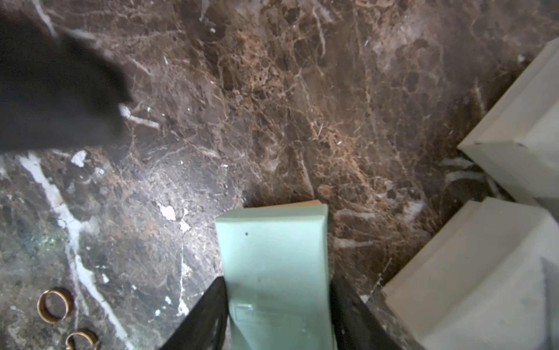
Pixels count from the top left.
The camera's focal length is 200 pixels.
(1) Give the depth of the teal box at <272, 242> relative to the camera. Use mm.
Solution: ~79 mm
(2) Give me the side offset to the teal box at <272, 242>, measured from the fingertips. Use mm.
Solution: left by 3 mm
